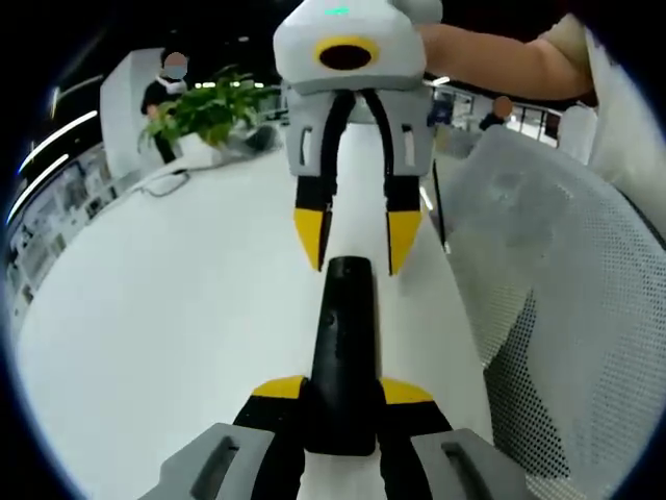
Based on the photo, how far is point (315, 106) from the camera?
11.4 cm

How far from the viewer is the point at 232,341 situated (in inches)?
6.24

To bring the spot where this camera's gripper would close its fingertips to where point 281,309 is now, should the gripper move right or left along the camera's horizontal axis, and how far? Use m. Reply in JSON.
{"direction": "left", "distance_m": 0.051}

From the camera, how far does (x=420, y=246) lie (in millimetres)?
242

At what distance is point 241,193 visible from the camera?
1.201 feet

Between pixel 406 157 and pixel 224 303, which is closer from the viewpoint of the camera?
pixel 406 157

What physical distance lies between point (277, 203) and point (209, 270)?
157mm

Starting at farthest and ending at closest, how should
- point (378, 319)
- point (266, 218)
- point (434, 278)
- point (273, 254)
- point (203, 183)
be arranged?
1. point (203, 183)
2. point (266, 218)
3. point (273, 254)
4. point (434, 278)
5. point (378, 319)

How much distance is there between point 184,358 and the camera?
141 millimetres

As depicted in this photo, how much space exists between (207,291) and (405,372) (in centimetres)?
19.9

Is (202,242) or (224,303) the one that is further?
(202,242)

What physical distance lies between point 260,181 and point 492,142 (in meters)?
0.41

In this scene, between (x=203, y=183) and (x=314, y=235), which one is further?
(x=203, y=183)

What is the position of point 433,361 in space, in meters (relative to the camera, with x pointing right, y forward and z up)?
(0.066, 0.142, -0.071)

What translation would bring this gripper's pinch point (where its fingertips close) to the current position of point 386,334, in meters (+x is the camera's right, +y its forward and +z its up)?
(0.036, 0.036, -0.003)

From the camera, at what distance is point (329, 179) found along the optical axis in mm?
141

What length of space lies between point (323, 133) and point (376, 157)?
441 millimetres

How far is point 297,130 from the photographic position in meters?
0.12

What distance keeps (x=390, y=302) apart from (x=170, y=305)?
0.741ft

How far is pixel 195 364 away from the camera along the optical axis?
0.14 m

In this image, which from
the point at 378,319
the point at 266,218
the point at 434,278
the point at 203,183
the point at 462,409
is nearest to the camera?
the point at 462,409

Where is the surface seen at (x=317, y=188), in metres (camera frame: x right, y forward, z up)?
(-0.017, 0.138, 0.051)

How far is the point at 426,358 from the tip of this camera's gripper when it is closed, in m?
0.07

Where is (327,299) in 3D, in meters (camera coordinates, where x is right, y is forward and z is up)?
(-0.012, 0.163, -0.026)

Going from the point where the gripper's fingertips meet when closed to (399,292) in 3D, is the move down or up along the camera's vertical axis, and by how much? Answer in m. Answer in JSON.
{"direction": "up", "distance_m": 0.026}

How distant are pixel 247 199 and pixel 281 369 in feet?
0.99

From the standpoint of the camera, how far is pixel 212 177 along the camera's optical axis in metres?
0.46
